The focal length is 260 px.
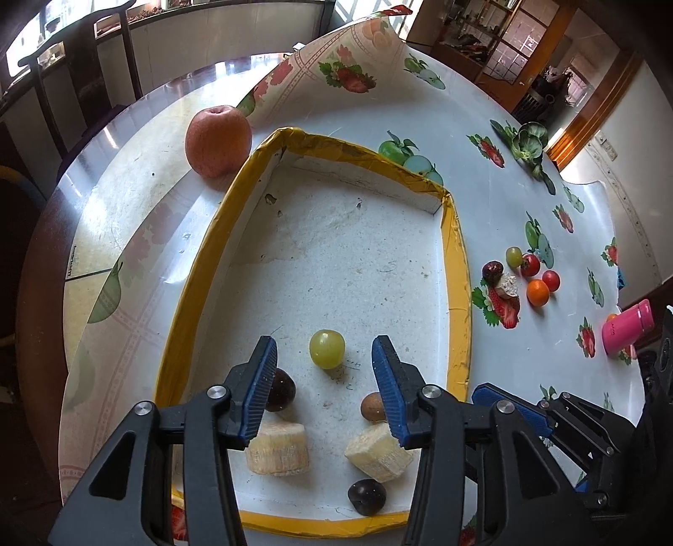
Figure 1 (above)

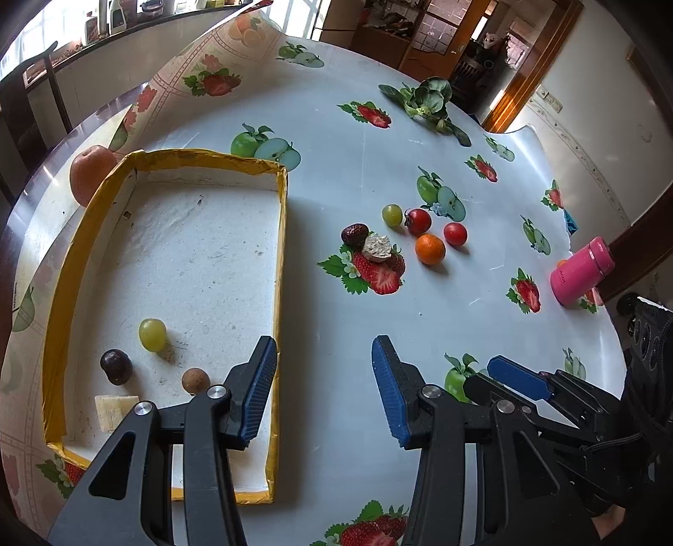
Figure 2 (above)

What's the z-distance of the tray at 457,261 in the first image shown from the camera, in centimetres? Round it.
~21cm

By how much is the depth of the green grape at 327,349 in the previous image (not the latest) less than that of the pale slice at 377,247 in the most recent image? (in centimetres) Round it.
10cm

